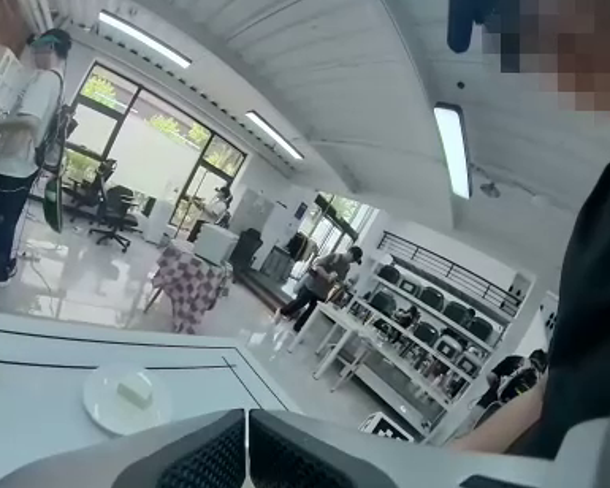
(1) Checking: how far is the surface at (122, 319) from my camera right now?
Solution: Maybe 161.0cm.
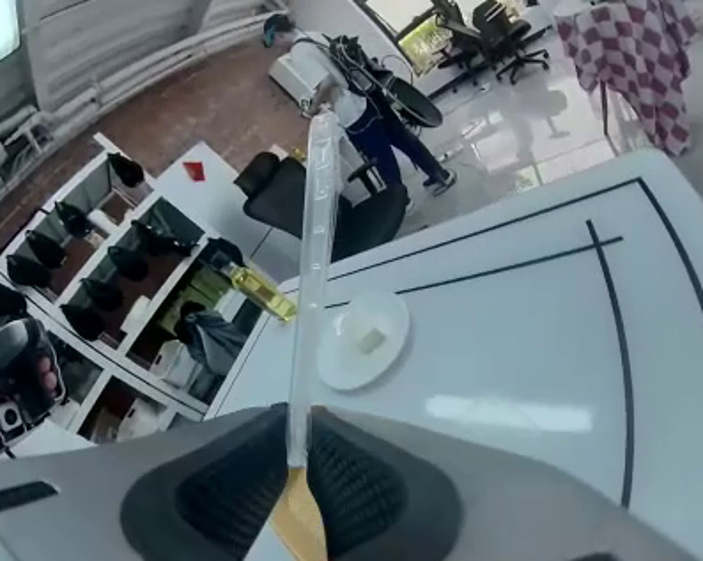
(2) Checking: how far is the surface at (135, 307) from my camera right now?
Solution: Maybe 132.7cm.
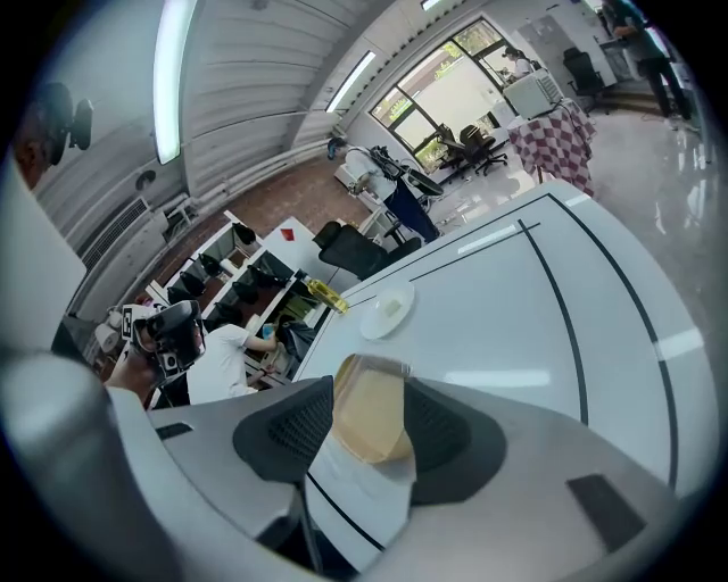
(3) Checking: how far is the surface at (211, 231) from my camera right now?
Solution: Maybe 182.1cm.
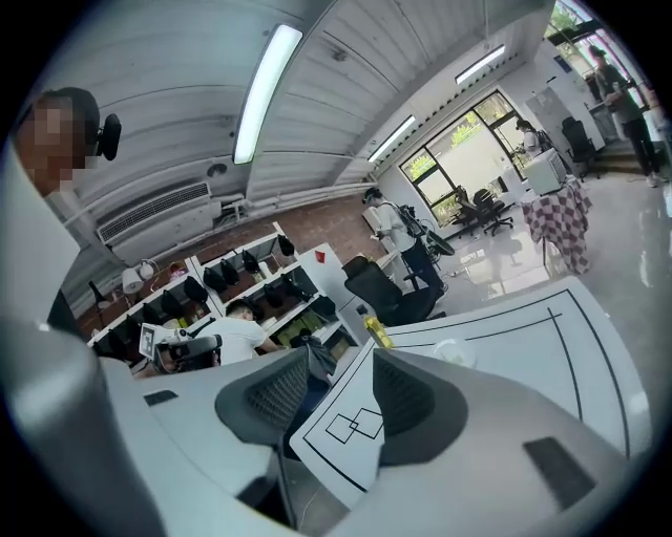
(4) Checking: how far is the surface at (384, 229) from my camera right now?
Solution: Maybe 186.4cm.
